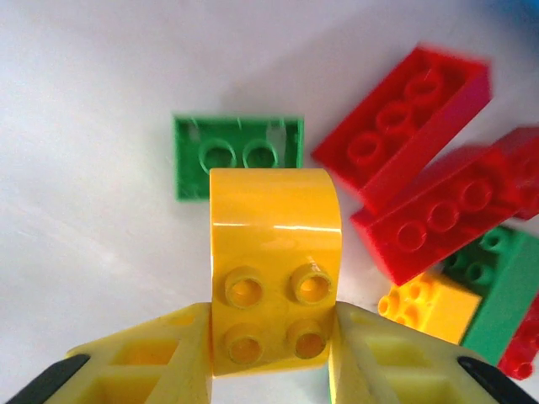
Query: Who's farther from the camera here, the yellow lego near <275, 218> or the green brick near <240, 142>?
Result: I'd go with the green brick.
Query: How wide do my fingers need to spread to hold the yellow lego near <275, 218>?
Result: roughly 0.031 m
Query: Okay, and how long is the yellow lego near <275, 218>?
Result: Estimated 0.053 m.
